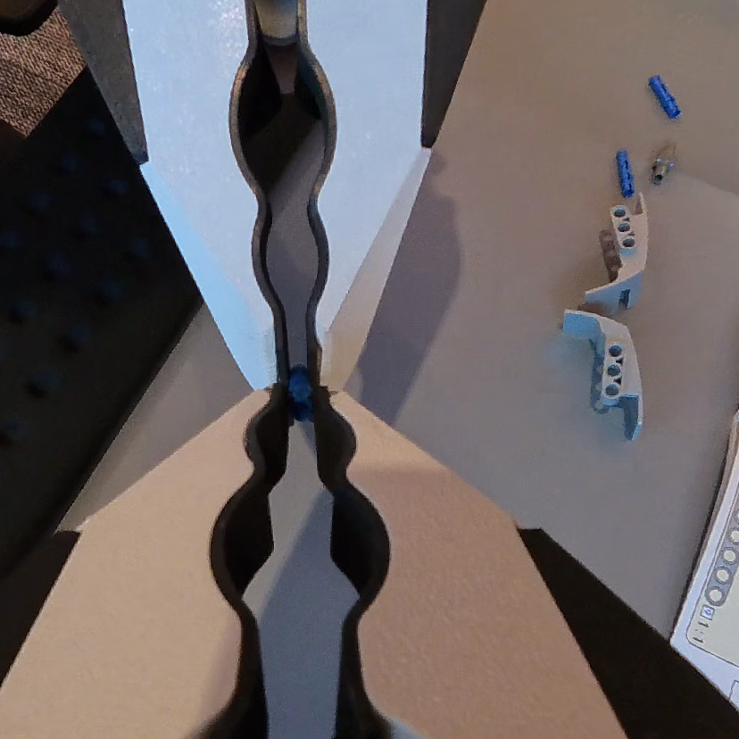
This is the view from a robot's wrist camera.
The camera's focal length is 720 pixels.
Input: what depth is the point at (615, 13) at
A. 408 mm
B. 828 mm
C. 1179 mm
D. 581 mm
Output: A
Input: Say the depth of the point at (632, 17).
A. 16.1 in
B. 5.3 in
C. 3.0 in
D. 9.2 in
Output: A
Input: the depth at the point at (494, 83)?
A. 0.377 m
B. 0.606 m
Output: A
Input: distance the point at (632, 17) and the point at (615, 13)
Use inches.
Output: 0.3 in
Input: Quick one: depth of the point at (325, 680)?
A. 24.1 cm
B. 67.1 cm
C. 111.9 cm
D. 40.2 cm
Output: A
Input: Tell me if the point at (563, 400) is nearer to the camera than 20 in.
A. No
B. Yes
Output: B
